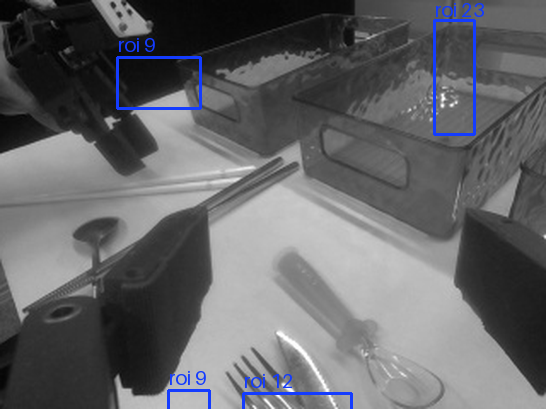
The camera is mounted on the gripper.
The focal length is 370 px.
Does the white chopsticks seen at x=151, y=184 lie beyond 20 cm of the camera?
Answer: Yes.
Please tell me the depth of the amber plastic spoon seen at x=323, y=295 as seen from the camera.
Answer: From the lens, the amber plastic spoon seen at x=323, y=295 is about 22.5 cm away.
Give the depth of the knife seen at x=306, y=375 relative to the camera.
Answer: The knife seen at x=306, y=375 has a depth from the camera of 19.3 cm.
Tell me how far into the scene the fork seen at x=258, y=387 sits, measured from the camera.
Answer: The fork seen at x=258, y=387 is at a depth of 19.7 cm.
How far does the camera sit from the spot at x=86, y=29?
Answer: Seen from the camera, the spot at x=86, y=29 lies at a depth of 28.8 cm.
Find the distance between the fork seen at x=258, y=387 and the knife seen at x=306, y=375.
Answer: The fork seen at x=258, y=387 and the knife seen at x=306, y=375 sit about 2.6 cm from each other.
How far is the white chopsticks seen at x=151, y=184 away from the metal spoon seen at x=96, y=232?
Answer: A string stretched from the white chopsticks seen at x=151, y=184 to the metal spoon seen at x=96, y=232 would measure 7.4 cm.
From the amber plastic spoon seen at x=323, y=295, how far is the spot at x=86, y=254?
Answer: As the crow flies, the amber plastic spoon seen at x=323, y=295 to the spot at x=86, y=254 is 19.9 cm.
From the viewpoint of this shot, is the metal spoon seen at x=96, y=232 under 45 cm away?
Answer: Yes.
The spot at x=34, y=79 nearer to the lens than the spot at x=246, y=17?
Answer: Yes.
